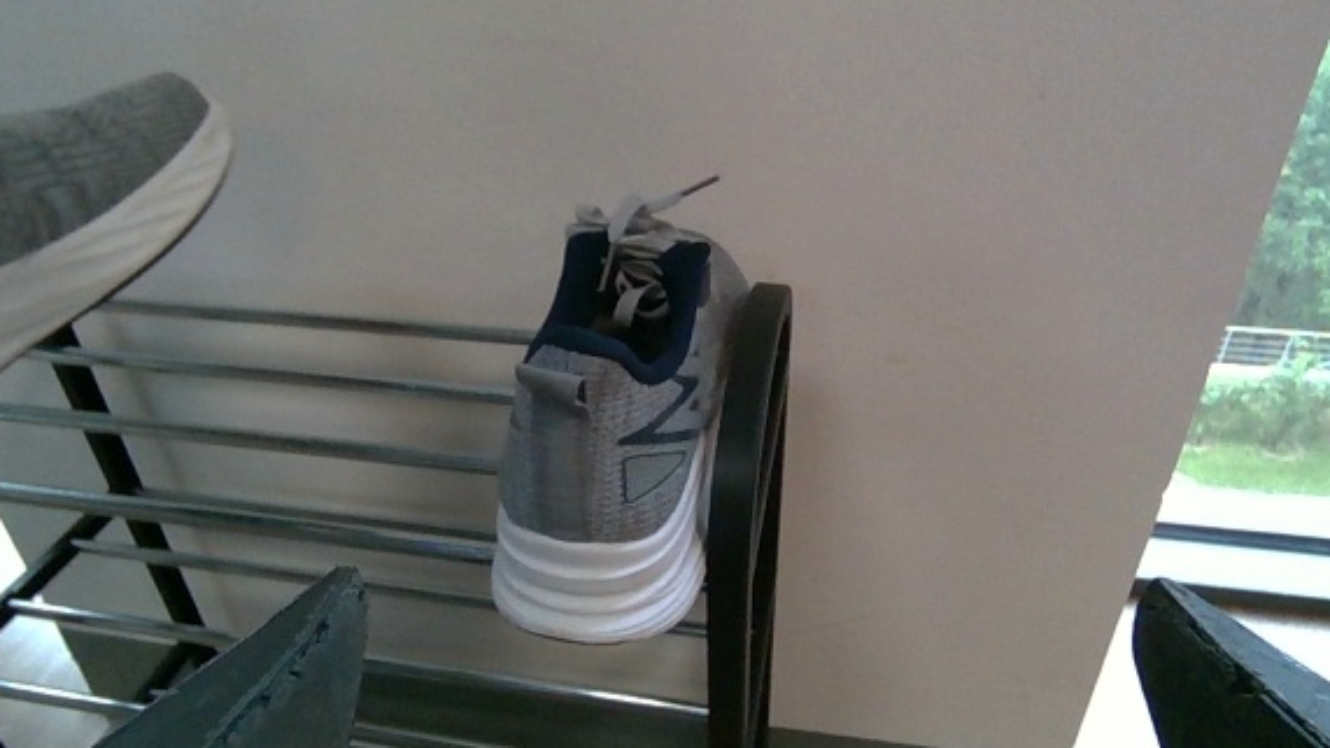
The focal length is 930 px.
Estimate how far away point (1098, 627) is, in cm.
66.0
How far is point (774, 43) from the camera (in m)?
0.479
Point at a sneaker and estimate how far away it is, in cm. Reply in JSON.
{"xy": [599, 558], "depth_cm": 31.9}
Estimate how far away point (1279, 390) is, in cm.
104.3
